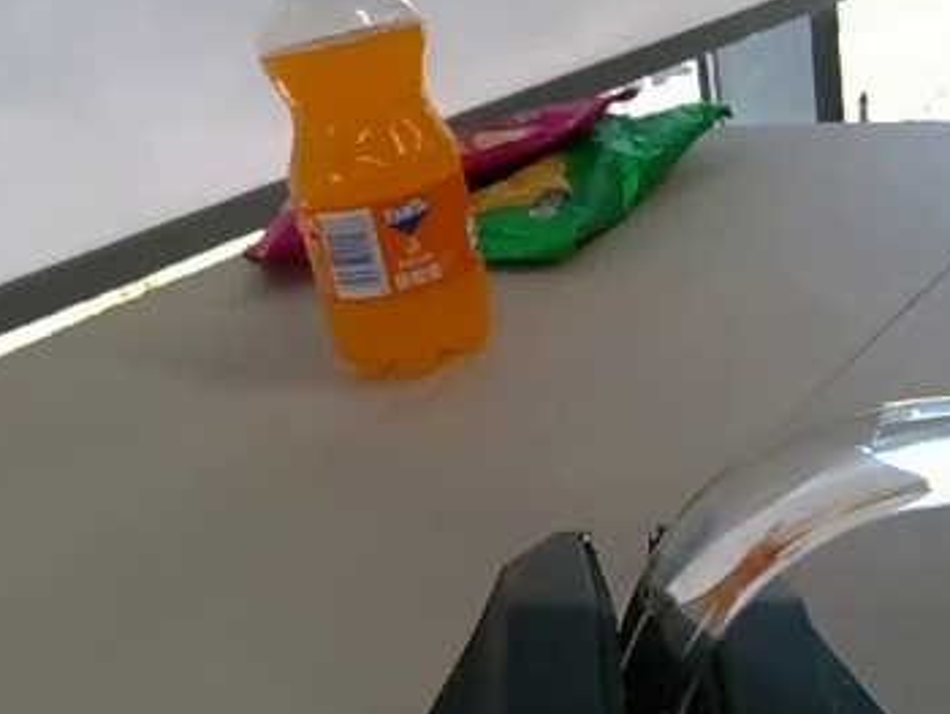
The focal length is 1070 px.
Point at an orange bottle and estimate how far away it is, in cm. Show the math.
Location: (378, 180)
Edge pixels: (294, 153), (438, 114)
Size in pixels = sqrt((438 - 294)^2 + (153 - 114)^2) = 149 px
True size ≈ 5.4 cm
Depth = focal length * true size / size in pixels = 1070 * 5.4 / 149 = 38.8 cm
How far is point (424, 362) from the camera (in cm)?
40.8
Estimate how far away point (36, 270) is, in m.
0.69
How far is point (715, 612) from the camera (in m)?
0.08
